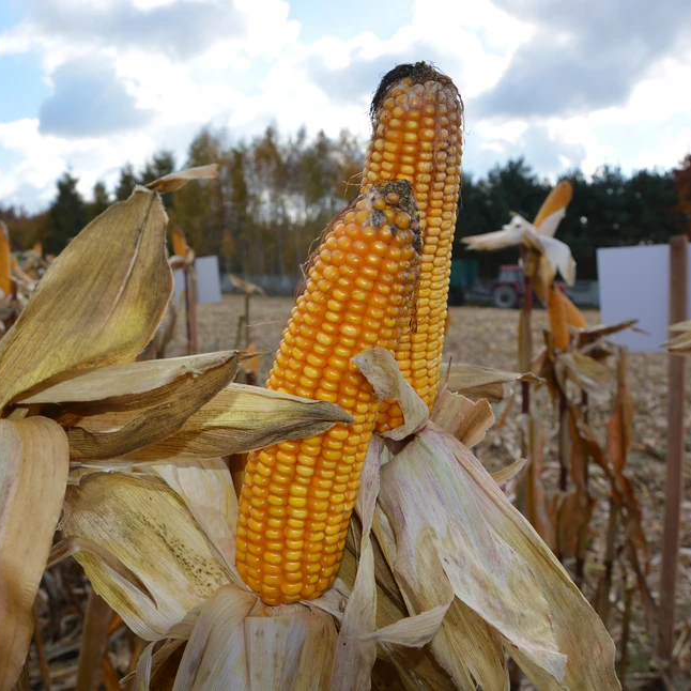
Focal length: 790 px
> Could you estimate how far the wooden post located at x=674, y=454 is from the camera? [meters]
Looks like 2.060 m.
